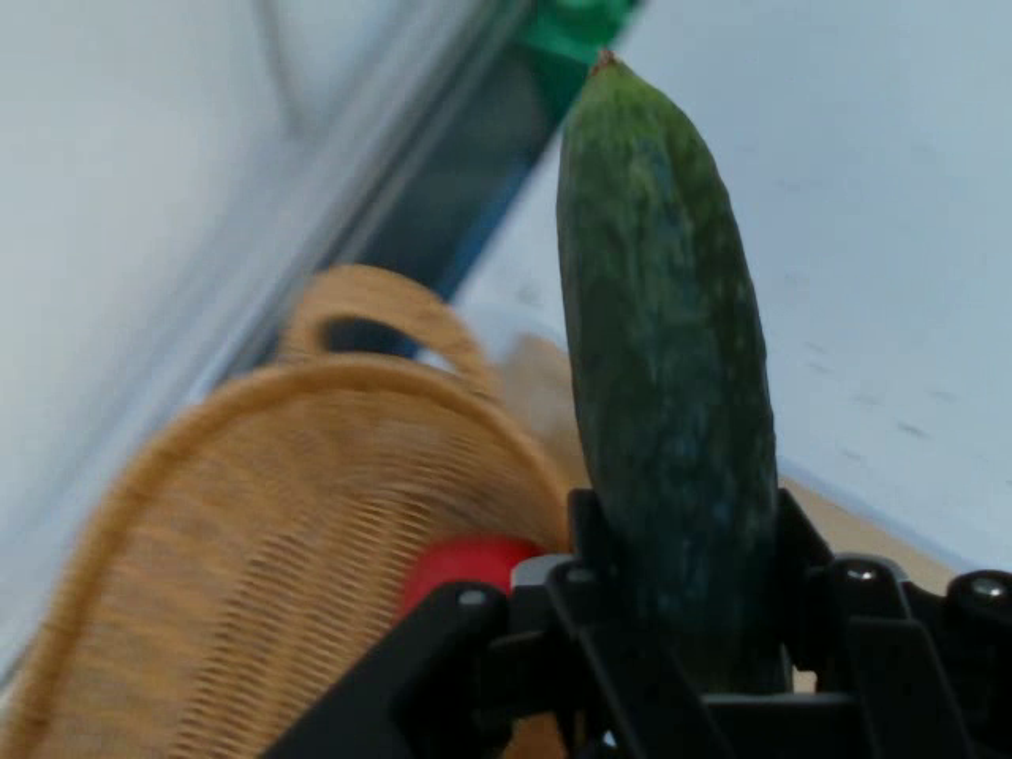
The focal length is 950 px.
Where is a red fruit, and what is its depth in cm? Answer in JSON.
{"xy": [467, 566], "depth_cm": 40.8}
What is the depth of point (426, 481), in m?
0.492
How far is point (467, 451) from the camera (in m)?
0.472
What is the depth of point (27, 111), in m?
0.491
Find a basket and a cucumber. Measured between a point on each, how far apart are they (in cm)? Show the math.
Basket: at (239, 539), depth ≈ 50.7 cm
Cucumber: at (672, 397), depth ≈ 15.3 cm
Gap in the image plane ≈ 18.7 cm
Depth gap = 50.7 - 15.3 = 35.4 cm
Total distance = sqrt(gap in the image plane^2 + depth gap^2) = sqrt(18.7^2 + 35.4^2) = 40.0 cm
